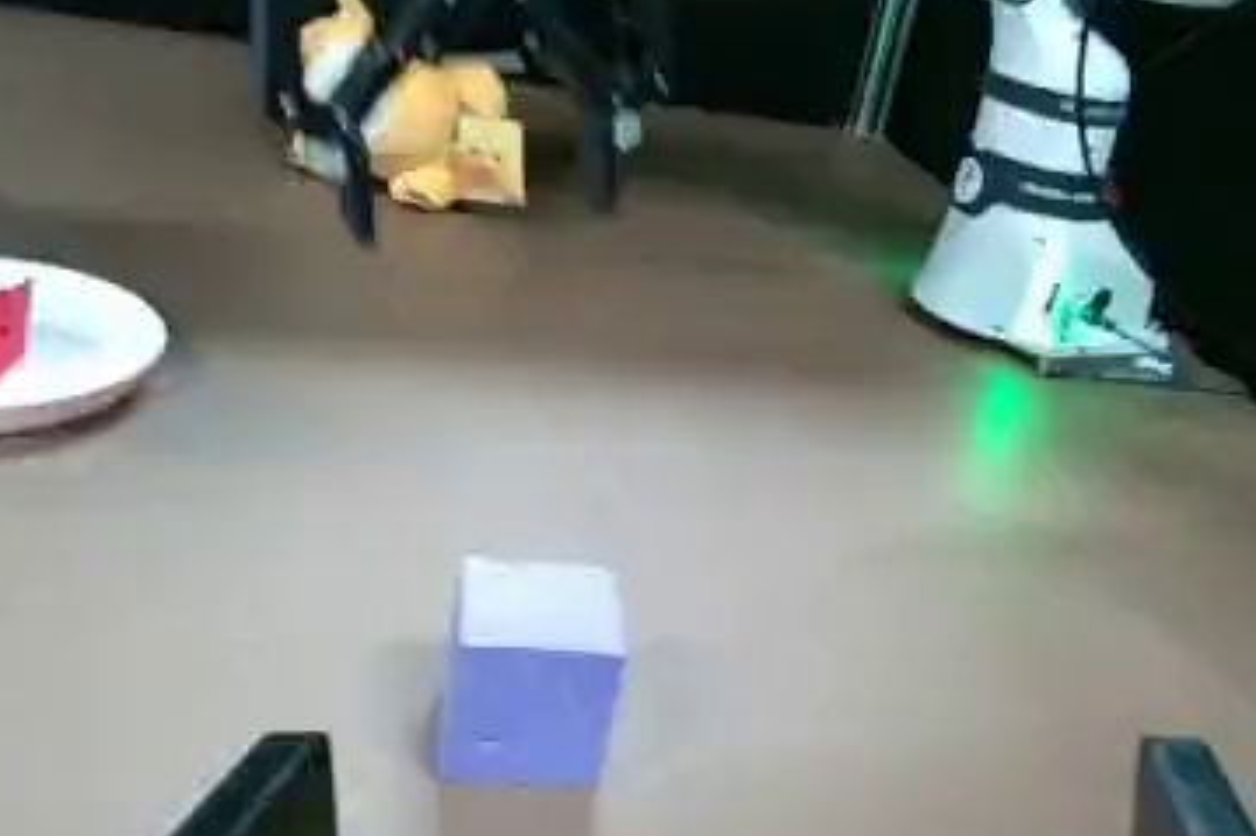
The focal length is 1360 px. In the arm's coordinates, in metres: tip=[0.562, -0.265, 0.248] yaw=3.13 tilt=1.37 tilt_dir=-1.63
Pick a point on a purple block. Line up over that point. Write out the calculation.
Purple block: pixel (533, 669)
Where the gripper would land: below the image
Error right in the image: about -0.058 m
Error up in the image: about 0.280 m
Image right, in the arm's axes = (cos(yaw), sin(yaw)) = (cos(3.13), sin(3.13)) = (-1.000, 0.012)
Image up, in the arm's axes = (-sin(yaw), cos(yaw)) = (-0.012, -1.000)
Move = error right * image right + error up * image up = -0.058 * (-1.000, 0.012) + 0.280 * (-0.012, -1.000) = (0.055, -0.281) m
New position = tip + move = (0.562, -0.265) + (0.055, -0.281) = (0.617, -0.546) m
Distance to move = sqrt(0.055^2 + (-0.281)^2) = 0.286 m
Lined up already (within 0.02 m)? 0.286 >= 0.02, so no
